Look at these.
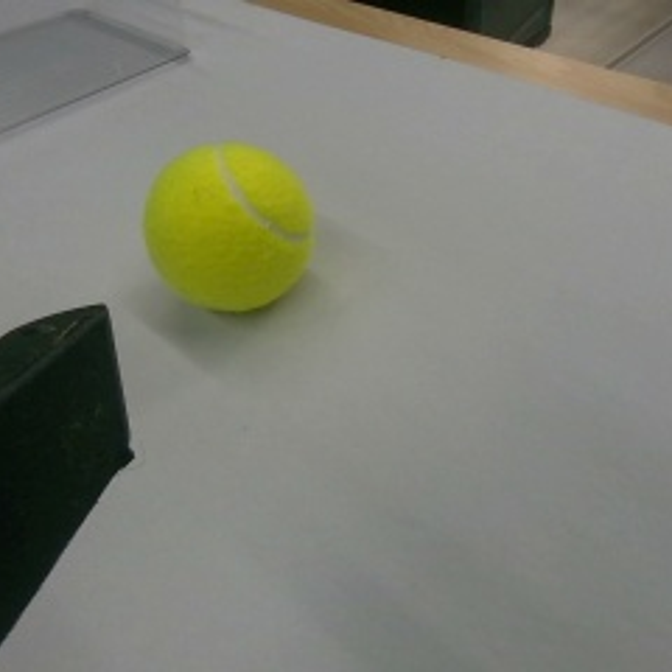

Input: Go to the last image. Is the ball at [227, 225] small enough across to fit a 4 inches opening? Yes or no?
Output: yes
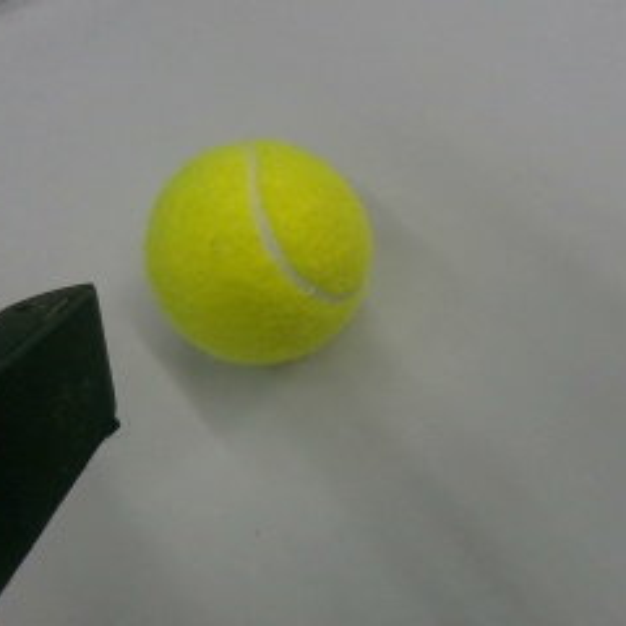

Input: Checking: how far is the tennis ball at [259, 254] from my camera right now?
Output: approx. 6 inches
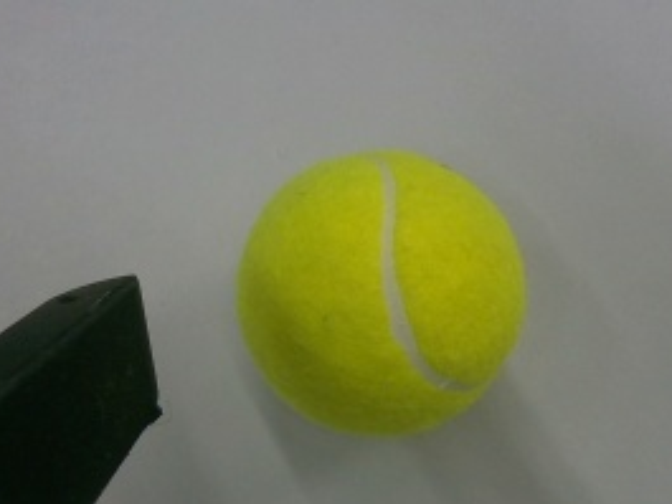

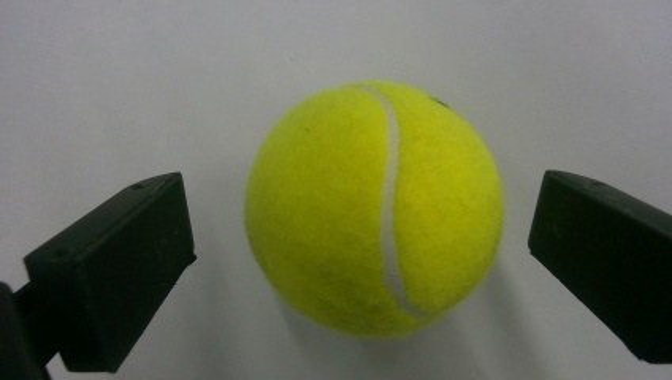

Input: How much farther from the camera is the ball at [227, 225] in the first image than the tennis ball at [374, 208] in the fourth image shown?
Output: 6 inches
